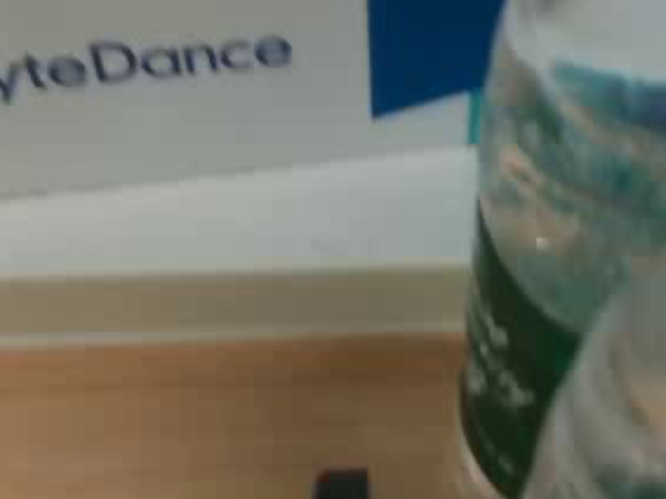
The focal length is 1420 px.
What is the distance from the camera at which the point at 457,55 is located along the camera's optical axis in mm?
327

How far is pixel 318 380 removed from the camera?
316mm

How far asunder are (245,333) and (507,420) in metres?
0.098

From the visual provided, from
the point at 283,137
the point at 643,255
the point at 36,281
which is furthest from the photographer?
the point at 283,137

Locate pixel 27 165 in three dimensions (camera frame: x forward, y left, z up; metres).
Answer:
(0.340, 0.071, 0.019)

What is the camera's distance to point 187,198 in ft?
1.140

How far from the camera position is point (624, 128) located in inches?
7.01

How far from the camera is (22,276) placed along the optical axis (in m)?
0.312

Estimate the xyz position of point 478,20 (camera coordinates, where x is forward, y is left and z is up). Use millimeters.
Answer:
(318, -32, 51)

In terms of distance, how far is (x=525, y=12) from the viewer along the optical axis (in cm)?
19.0

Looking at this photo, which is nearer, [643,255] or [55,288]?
[643,255]

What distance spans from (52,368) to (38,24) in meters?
0.074

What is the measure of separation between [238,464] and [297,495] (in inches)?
0.59

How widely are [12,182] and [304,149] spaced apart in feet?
0.225

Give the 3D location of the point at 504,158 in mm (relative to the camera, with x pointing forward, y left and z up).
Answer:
(203, -25, 13)

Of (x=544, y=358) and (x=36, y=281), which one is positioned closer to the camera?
(x=544, y=358)

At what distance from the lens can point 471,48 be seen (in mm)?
326

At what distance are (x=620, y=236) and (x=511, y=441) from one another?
0.206 ft

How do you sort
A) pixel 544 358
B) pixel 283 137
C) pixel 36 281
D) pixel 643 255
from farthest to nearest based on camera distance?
1. pixel 283 137
2. pixel 36 281
3. pixel 544 358
4. pixel 643 255

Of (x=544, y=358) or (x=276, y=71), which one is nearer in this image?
(x=544, y=358)

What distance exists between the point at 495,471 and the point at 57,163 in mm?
140

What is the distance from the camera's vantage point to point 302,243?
0.338 metres

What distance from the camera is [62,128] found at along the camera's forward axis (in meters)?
0.332
